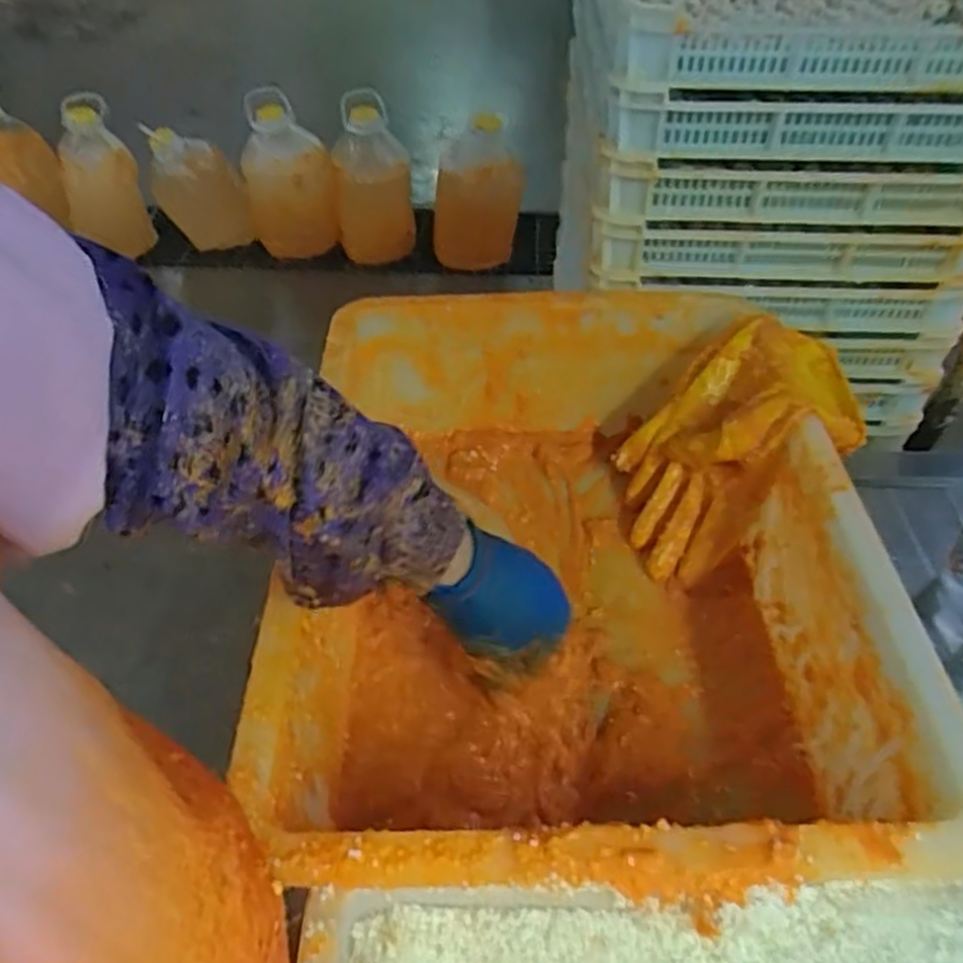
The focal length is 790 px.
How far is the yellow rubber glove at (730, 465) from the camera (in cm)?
72.8
